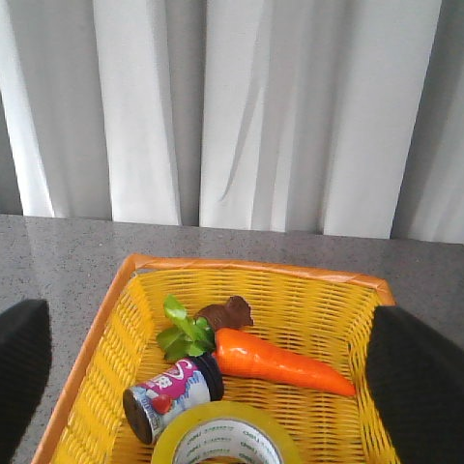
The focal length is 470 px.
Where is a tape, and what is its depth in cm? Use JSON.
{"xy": [219, 429], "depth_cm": 37.8}
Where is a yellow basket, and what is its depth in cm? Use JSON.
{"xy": [312, 311], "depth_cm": 51.6}
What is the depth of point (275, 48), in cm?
55.8
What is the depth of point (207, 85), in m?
0.59
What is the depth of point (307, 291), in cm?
51.3
